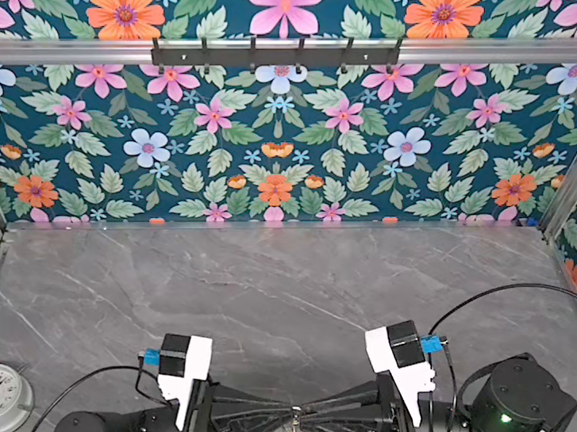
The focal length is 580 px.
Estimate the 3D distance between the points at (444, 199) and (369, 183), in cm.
17.2
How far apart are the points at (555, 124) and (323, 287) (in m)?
0.524
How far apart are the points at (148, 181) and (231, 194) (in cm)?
17.3
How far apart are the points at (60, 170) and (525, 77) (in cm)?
87.9
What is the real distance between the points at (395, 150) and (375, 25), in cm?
26.1
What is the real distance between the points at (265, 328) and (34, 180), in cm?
56.0
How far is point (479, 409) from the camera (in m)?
0.509
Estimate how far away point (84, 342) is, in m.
1.053
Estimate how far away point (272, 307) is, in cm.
110.6
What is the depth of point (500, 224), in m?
1.261
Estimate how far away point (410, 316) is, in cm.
110.0
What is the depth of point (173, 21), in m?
0.928
